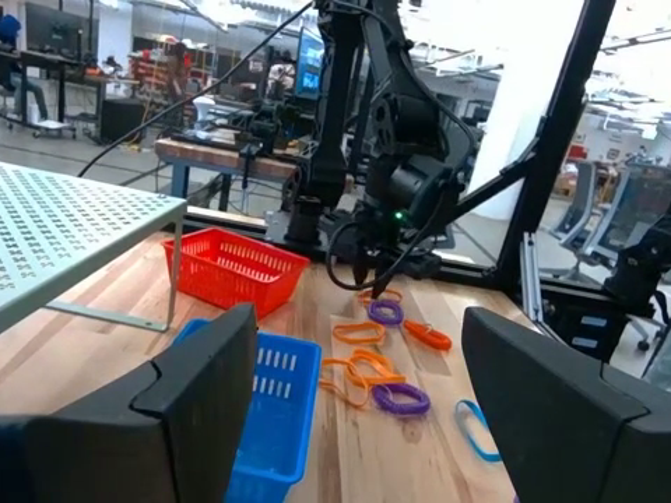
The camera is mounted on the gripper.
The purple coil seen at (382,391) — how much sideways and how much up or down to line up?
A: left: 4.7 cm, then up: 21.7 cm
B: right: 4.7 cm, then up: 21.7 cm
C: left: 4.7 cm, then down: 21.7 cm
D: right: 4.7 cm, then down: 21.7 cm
D

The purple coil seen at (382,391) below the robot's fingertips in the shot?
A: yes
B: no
A

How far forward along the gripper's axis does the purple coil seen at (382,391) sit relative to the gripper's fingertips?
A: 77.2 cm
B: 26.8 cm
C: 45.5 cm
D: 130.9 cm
B

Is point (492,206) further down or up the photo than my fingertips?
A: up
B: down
A

